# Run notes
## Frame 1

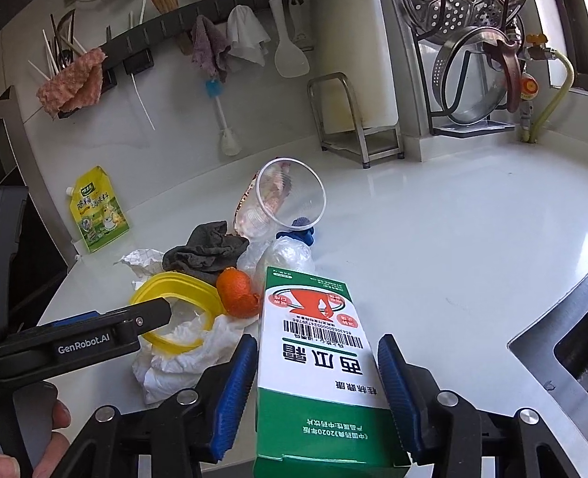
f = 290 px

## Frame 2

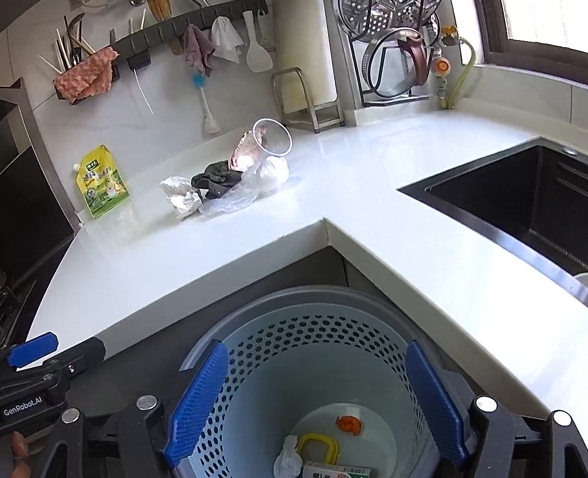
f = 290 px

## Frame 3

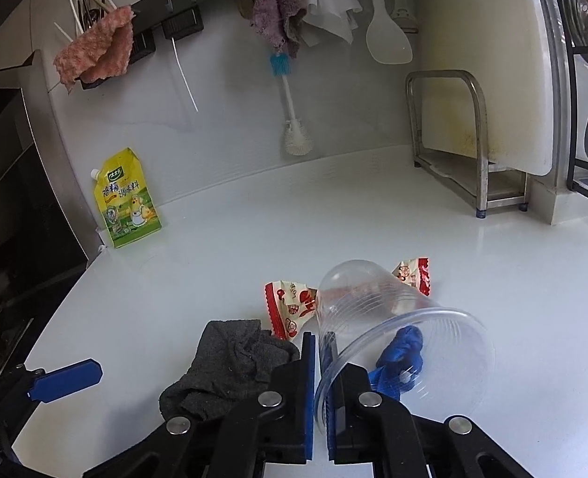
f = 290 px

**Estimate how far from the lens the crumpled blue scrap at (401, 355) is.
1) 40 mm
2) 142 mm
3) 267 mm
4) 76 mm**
2

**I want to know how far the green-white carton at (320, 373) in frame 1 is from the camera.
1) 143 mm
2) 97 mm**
2

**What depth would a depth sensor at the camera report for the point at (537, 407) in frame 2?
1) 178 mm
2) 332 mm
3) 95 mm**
3

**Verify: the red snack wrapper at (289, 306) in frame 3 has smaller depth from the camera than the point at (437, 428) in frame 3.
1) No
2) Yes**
1

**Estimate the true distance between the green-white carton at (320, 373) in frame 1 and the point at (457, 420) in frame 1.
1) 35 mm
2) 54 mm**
2

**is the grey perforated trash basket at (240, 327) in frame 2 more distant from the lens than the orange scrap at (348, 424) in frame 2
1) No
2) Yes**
1

